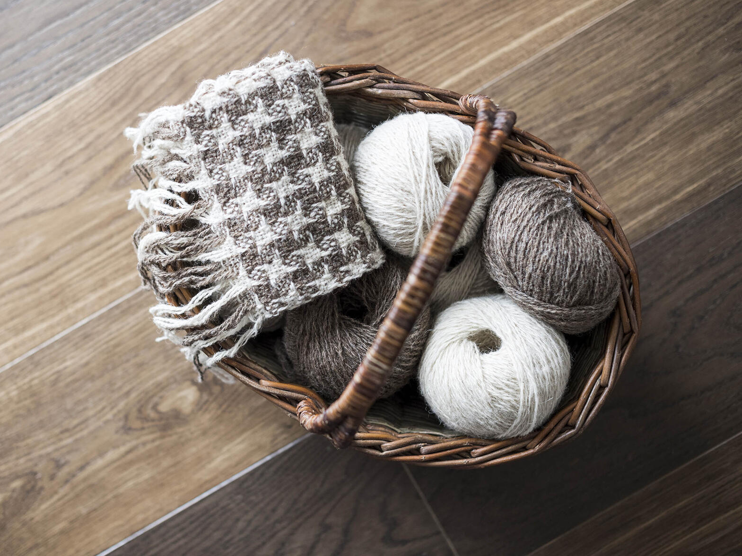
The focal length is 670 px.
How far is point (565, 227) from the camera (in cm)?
43.4
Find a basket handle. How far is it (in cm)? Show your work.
Location: (417, 279)
Opposite edges: (333, 443), (504, 111)
Apparent size = √((504 − 333)² + (443 − 111)²) = 373 px
Real size ≈ 20.6 cm
Depth = focal length × real size / apparent size = 670 × 20.6 / 373 = 37.0 cm
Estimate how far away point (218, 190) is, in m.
0.449
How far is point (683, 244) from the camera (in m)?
0.570
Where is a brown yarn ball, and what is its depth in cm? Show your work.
Location: (549, 256)
Opposite edges: (501, 187), (596, 323)
Apparent size = √((596 − 501)² + (323 − 187)²) = 166 px
Real size ≈ 10.8 cm
Depth = focal length × real size / apparent size = 670 × 10.8 / 166 = 43.6 cm
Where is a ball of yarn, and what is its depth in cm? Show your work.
Location: (492, 368)
Opposite edges: (425, 350), (565, 387)
Apparent size = √((565 − 425)² + (387 − 350)²) = 145 px
Real size ≈ 9.6 cm
Depth = focal length × real size / apparent size = 670 × 9.6 / 145 = 44.4 cm
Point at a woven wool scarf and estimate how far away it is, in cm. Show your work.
Location: (244, 207)
Opposite edges: (212, 365), (277, 55)
Apparent size = √((277 − 212)² + (365 − 55)²) = 317 px
Real size ≈ 21.2 cm
Depth = focal length × real size / apparent size = 670 × 21.2 / 317 = 44.8 cm
